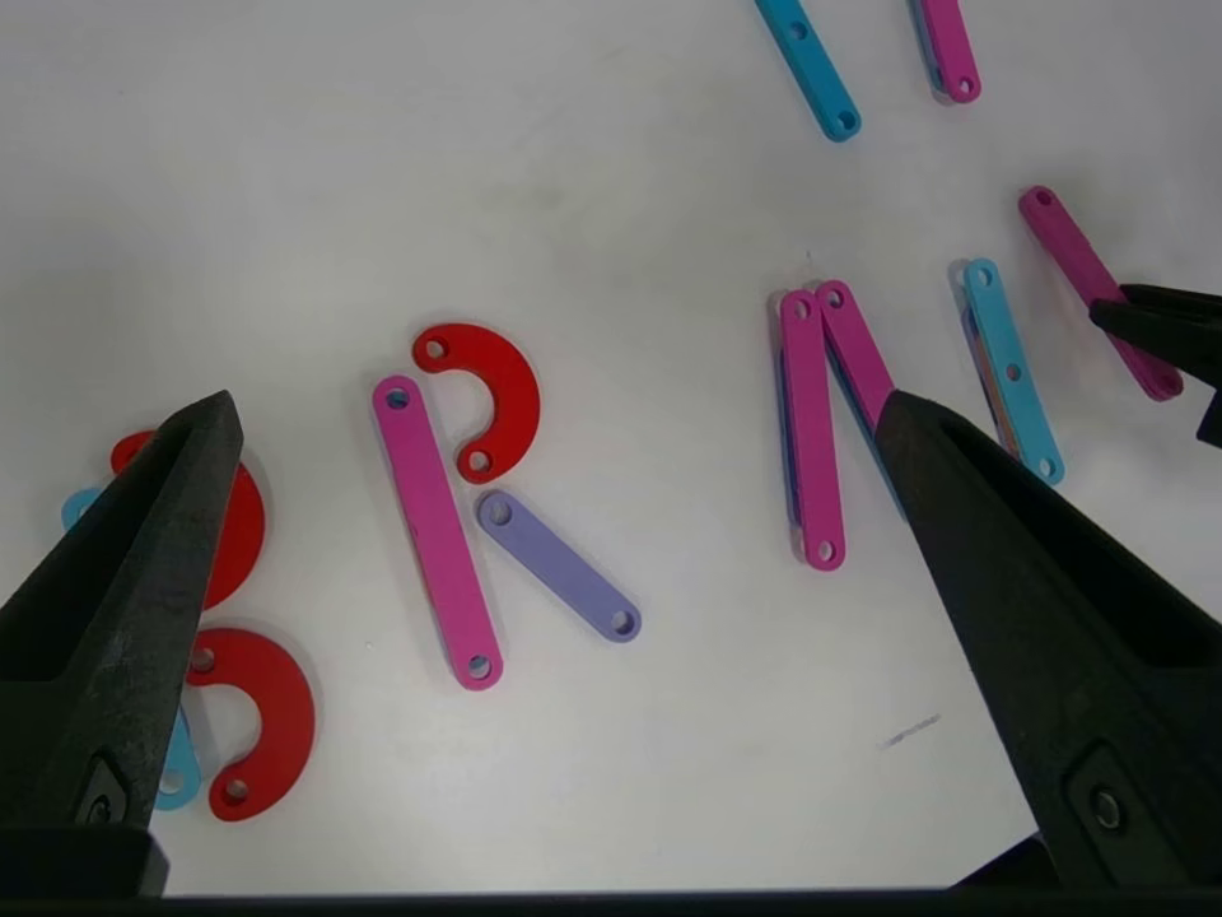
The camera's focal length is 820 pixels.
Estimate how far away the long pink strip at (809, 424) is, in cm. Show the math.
Physical span ≈ 13.0 cm
Edges: (795, 290), (824, 569)
Apparent span = √((824 - 795)² + (569 - 290)²) = 281 px
Distance from the camera = focal length · physical span / apparent span = 820 · 13.0 / 281 = 37.9 cm
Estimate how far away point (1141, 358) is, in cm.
42.3
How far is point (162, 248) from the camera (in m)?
0.33
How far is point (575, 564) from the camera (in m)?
0.35
